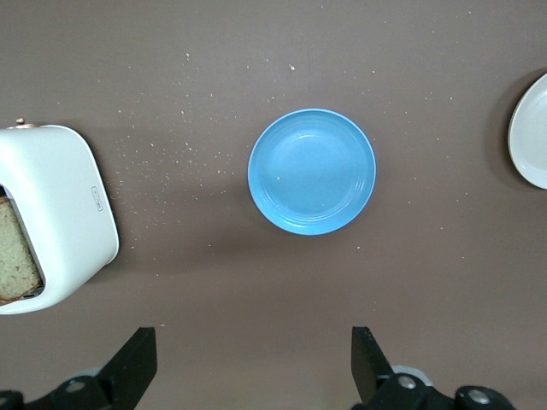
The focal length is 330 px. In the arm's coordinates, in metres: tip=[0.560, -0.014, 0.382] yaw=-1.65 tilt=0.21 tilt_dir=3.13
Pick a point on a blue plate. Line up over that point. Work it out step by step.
Blue plate: pixel (312, 171)
Spot straight below the gripper: (265, 178)
Error right in the picture ≈ 0.075 m
Error up in the picture ≈ 0.009 m
Picture right, in the arm's axes = (cos(yaw), sin(yaw)) = (cos(-1.65), sin(-1.65)) = (-0.079, -0.997)
Picture up, in the arm's axes = (-sin(yaw), cos(yaw)) = (0.997, -0.079)
Move = error right × picture right + error up × picture up = 0.075 × (-0.079, -0.997) + 0.009 × (0.997, -0.079) = (0.003, -0.075) m
New position = tip + move = (0.560, -0.014) + (0.003, -0.075) = (0.563, -0.089) m
Length of the move = √(0.003² + (-0.075)²) = 0.075 m
Lined up already (within 0.02 m)? 0.075 ≥ 0.02, so no
